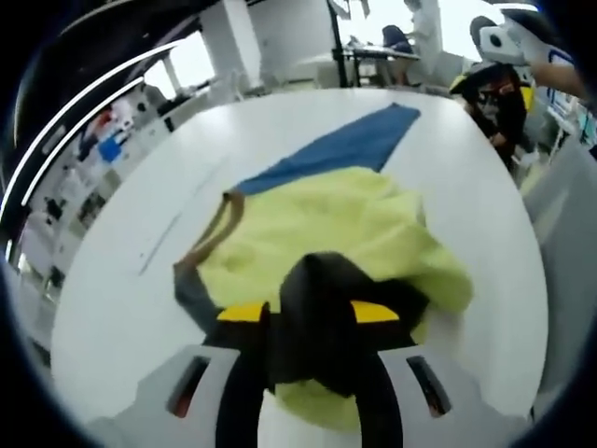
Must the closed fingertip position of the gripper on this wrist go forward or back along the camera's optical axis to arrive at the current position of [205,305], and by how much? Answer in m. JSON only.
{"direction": "forward", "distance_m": 0.047}

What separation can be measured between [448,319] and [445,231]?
101mm

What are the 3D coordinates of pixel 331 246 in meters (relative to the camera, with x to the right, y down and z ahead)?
(0.025, 0.026, 0.197)

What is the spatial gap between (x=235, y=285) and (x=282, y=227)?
84mm

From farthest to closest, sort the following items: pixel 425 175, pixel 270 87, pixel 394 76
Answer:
pixel 270 87, pixel 394 76, pixel 425 175

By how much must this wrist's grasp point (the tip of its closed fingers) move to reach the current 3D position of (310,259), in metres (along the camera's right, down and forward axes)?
(0.005, -0.026, 0.004)

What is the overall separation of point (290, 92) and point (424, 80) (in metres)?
1.30

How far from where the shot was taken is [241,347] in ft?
0.21

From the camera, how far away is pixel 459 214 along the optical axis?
0.20 m

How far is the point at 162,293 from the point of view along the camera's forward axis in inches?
8.00

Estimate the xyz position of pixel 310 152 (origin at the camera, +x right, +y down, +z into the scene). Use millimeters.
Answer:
(7, -117, 326)

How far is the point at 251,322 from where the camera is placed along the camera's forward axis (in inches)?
3.30

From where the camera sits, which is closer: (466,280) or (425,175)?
(466,280)

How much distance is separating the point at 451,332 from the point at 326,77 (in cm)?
220.7

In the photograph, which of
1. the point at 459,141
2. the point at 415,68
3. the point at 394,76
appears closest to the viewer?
the point at 459,141

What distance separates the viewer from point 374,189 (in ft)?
0.73

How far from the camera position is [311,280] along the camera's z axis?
11.3cm

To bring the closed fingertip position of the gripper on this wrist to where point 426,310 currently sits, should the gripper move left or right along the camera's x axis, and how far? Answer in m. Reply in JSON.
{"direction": "right", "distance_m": 0.111}

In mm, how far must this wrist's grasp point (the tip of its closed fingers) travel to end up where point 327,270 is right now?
26

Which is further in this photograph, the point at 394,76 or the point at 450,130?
the point at 394,76

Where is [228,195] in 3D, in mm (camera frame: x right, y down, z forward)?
(-117, -38, 282)

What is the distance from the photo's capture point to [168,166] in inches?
18.26

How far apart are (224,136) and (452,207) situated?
0.54 metres

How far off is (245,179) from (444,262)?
11.36 inches

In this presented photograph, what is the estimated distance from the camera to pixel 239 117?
1.889 feet

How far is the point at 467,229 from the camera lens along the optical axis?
180 millimetres

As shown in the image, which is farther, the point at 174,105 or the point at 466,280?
the point at 174,105
